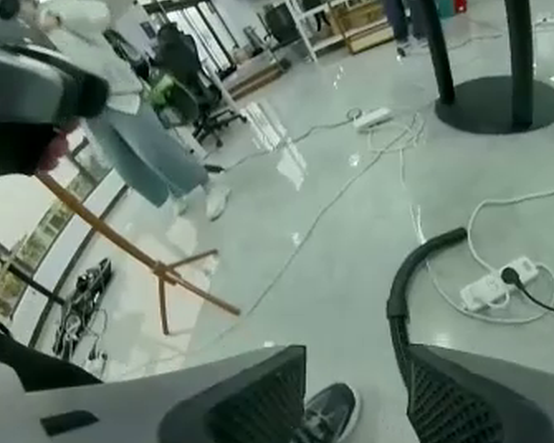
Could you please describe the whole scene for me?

The photo shows a tilted view of a bright indoor space with a shiny pale floor, where white cables and power strips lie about. A person in light clothing and blue-green trousers stands on the left near a wooden stand, with an office chair and shelving further back. Dark gripper jaws frame the bottom edge, and a shoe is visible between them.

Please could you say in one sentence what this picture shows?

It shows a gripper's view of an office-like room with people standing about, a glossy floor, trailing power cords and some furniture.

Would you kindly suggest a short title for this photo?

Cables across a workspace floor

Quick one: depth of the point near (399, 286)?

The picture puts the point near (399, 286) at a depth of 517 mm.

How far away from the viewer does the surface at (528, 116) sit?

The camera sees the surface at (528, 116) at a depth of 559 mm.

